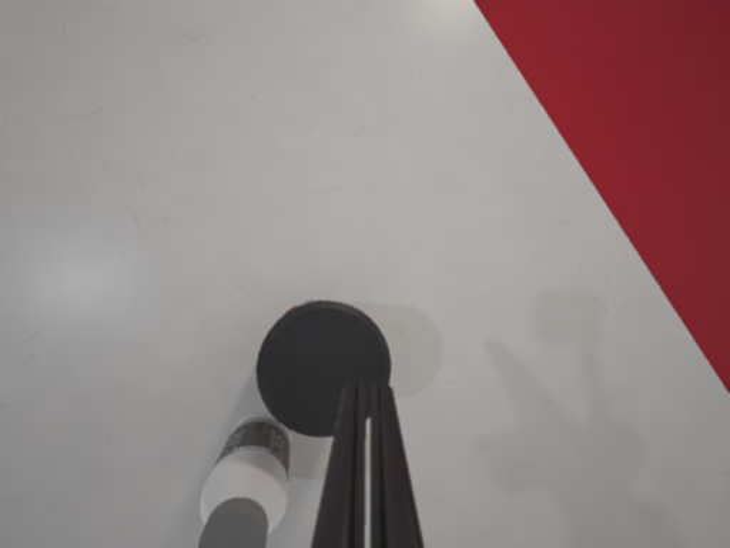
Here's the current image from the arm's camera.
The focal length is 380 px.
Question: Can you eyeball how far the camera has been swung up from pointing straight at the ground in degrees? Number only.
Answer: 11

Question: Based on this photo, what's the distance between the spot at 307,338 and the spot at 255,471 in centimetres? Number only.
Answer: 8

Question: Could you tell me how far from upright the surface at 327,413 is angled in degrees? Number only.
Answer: 90

